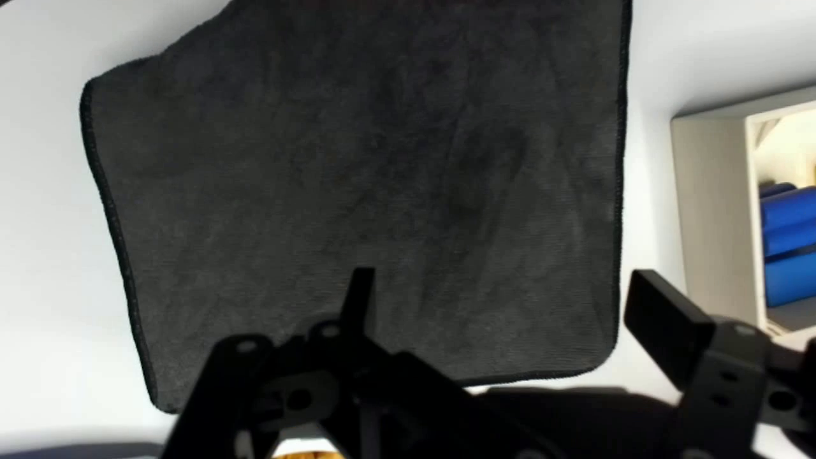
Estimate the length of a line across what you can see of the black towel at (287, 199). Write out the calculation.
True span ~ 31.9 cm
Edge pixels: (107, 216), (621, 168)
Span in the image = sqrt((621 - 107)**2 + (216 - 168)**2) = 516 px
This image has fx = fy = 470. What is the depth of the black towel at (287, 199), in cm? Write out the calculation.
Distance = focal length * true span / span in the image = 470 * 31.9 / 516 = 29.1 cm
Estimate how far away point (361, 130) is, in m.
0.280
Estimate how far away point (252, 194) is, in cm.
28.3
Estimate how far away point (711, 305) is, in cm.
30.4
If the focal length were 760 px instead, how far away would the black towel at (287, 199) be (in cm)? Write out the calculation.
Distance = focal length * true span / span in the image = 760 * 31.9 / 516 = 47.0 cm
